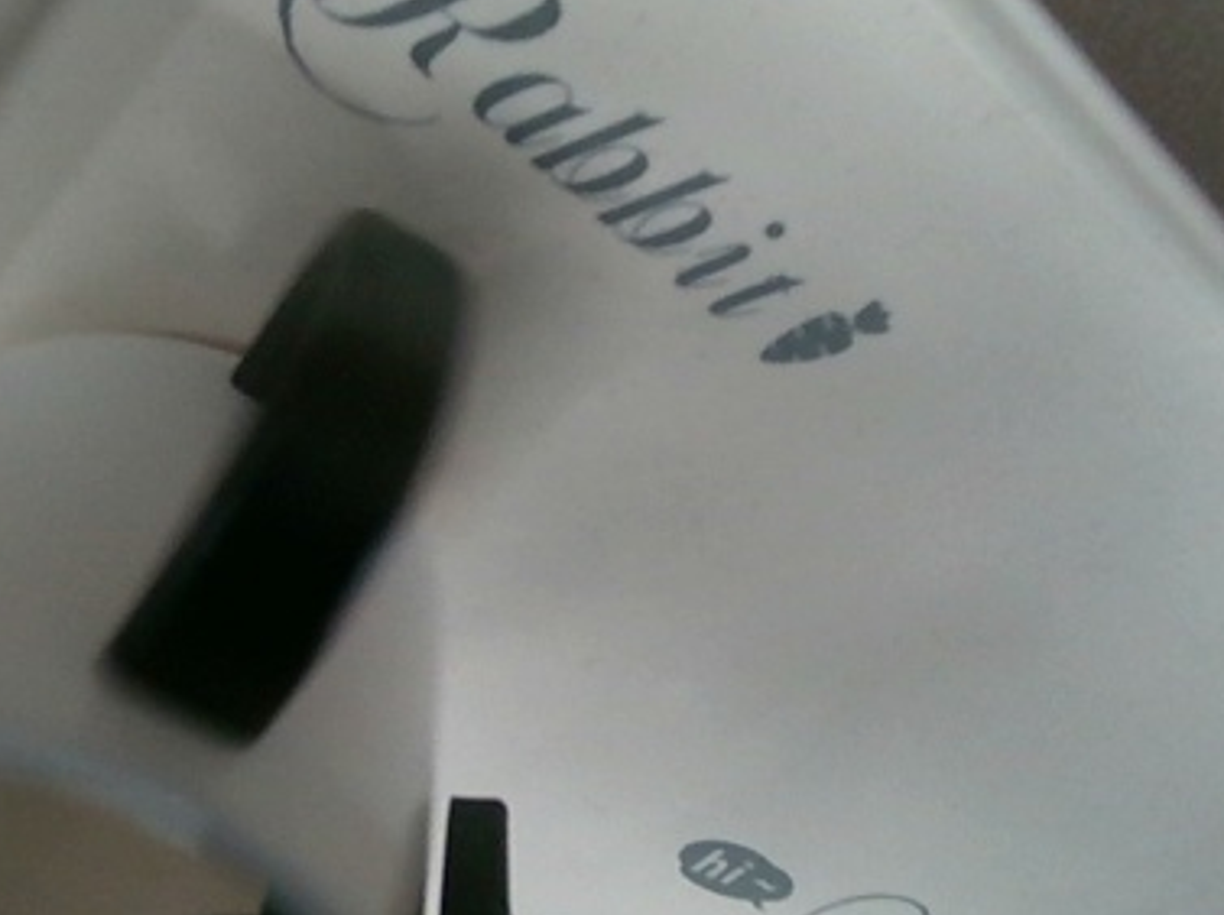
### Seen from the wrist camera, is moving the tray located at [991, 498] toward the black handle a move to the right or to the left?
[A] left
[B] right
[A] left

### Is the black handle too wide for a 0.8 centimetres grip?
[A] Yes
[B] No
[A] Yes

